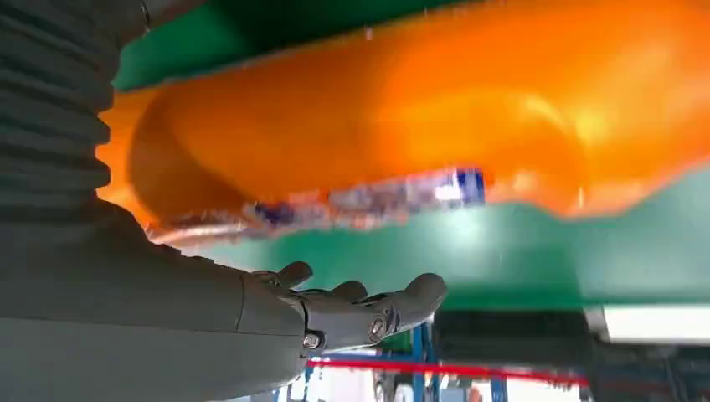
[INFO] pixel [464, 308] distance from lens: 0.660 m
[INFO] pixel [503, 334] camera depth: 0.609 m
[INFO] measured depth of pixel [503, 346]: 0.607 m
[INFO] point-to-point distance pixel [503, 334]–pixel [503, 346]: 0.020 m
